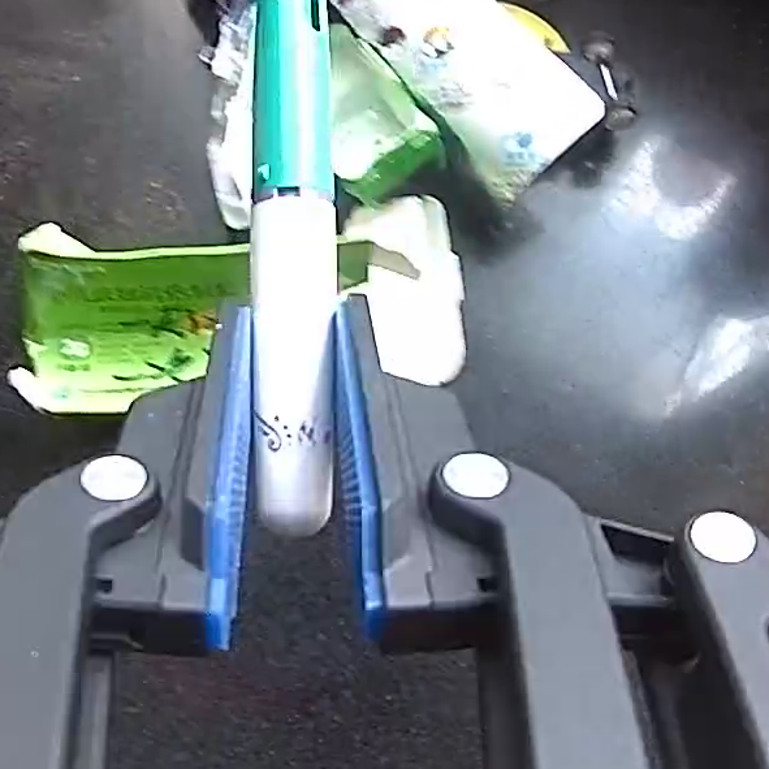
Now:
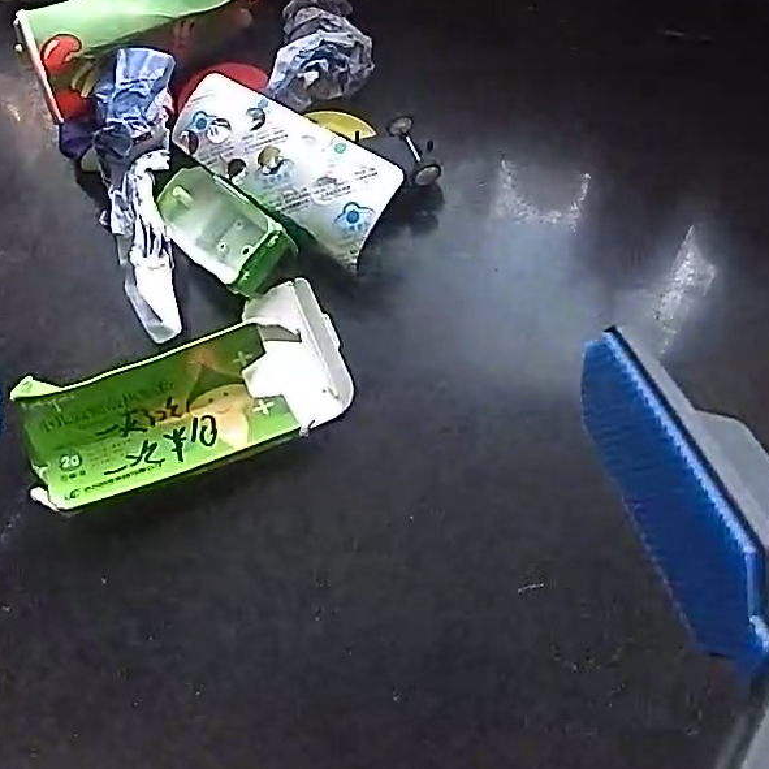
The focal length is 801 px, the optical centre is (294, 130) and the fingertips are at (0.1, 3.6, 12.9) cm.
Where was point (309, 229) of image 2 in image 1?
[464, 141]
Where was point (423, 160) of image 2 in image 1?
[619, 99]
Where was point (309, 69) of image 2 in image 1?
out of view
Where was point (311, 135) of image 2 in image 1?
[493, 27]
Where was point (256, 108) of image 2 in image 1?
out of view
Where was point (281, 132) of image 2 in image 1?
[458, 12]
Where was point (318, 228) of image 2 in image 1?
[476, 142]
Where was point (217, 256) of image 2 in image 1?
[337, 141]
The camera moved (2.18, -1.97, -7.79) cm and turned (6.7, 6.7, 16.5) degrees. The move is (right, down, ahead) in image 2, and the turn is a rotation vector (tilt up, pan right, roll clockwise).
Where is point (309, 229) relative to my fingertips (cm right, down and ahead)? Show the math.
Same point in image 1: (464, 141)
Lens distortion: small
Without the rotation = (464, 141) rotated by (-6.7, -6.7, -16.5) degrees = (379, 198)
Parallax in x = 379 - 309 = 70 px
Pixels from centre = 379 - 294 = 85 px
Depth = (focal length * move right - pixels from centre * move ahead) / parallax = (801 * 2.18 - 85 * (-7.79)) / 70 = (1746.18 - (-662.15)) / 70 = 2408.33 / 70 = 34.4 cm
Right of the camera = (x - centre x) * depth / focal length = (309 - 294) * 34.4 / 801 = 0.6 cm
Down from the camera = (y - centre y) * depth / focal length = (229 - 130) * 34.4 / 801 = 4.3 cm
Offset = (right, down, depth) - fingertips = (0.6, 4.3, 34.4) - (0.1, 3.6, 12.9) = (0.5, 0.7, 21.5) cm
Between the fingers? no
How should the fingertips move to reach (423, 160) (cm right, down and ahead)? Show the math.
Same point in image 1: (619, 99)
Lens distortion: too large to triangulate
Estimated depth ≈ 37.2 cm
Right of the camera = (x - centre x) * depth / focal length = (423 - 294) * 37.2 / 801 = 6.0 cm
Down from the camera = (y - centre y) * depth / focal length = (160 - 130) * 37.2 / 801 = 1.4 cm
Offset = (right, down, depth) - fingertips = (6.0, 1.4, 37.2) - (0.1, 3.6, 12.9) = (5.9, -2.2, 24.3) cm
Between the fingers? no
